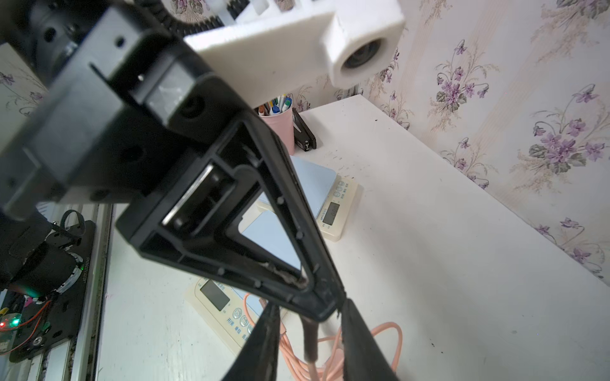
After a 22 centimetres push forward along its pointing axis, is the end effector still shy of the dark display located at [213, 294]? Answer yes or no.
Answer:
No
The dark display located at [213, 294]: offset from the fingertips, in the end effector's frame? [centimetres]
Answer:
Left 13.8 centimetres, then down 17.7 centimetres, then forward 14.9 centimetres
